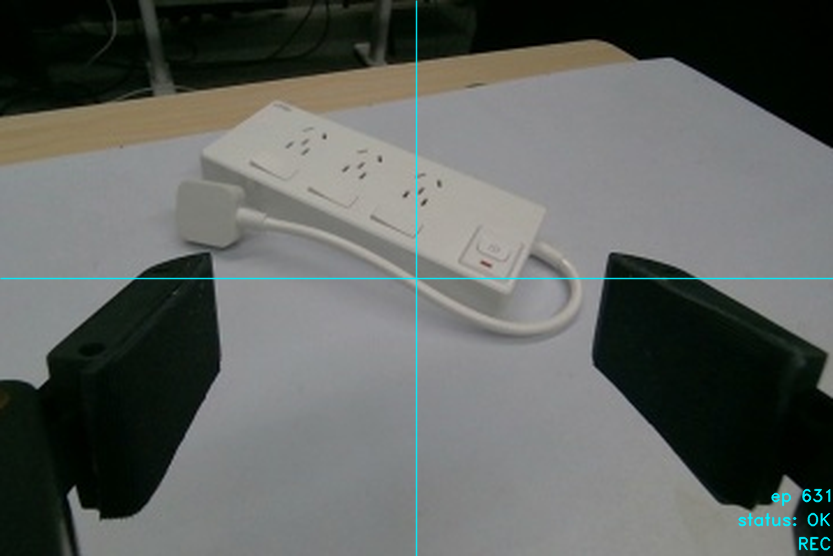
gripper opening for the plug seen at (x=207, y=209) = 1.8 inches
